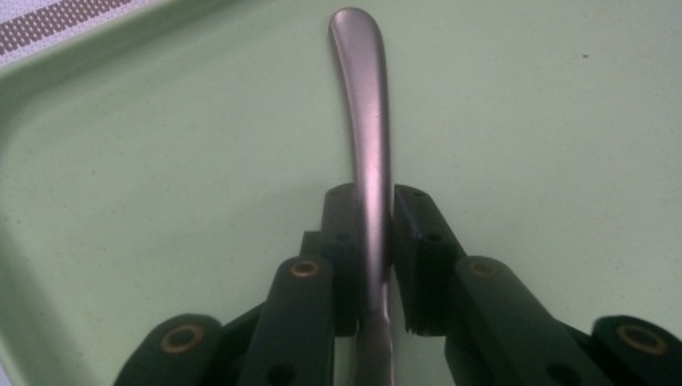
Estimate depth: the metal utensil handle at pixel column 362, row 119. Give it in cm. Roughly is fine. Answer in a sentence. The camera is 12 centimetres from the metal utensil handle at pixel column 362, row 119.
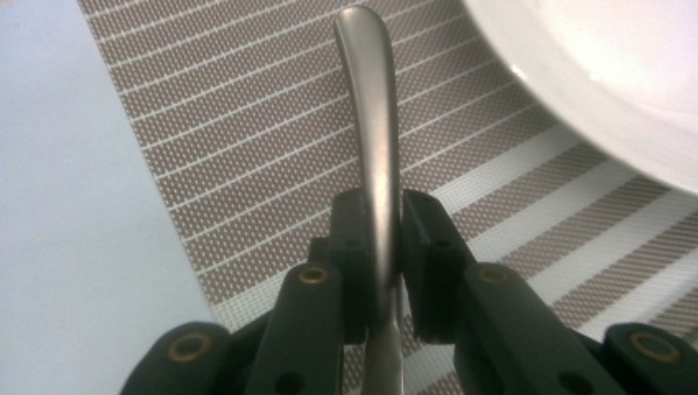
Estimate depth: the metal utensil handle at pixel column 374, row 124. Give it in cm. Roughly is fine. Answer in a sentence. The camera is 10 centimetres from the metal utensil handle at pixel column 374, row 124.
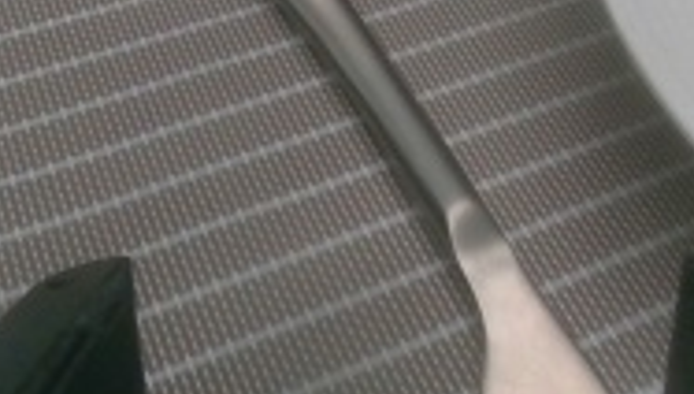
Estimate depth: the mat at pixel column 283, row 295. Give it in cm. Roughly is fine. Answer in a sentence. The camera is 15 centimetres from the mat at pixel column 283, row 295.
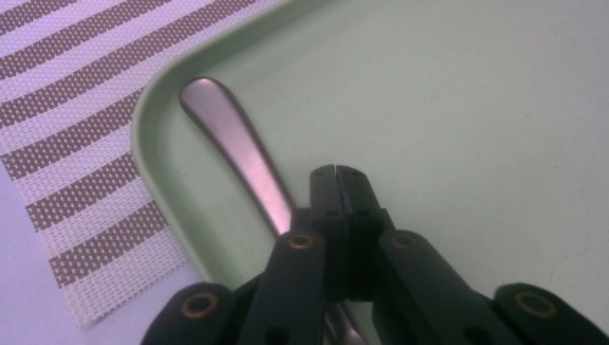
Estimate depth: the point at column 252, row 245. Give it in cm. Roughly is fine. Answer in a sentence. The camera is 11 centimetres from the point at column 252, row 245.
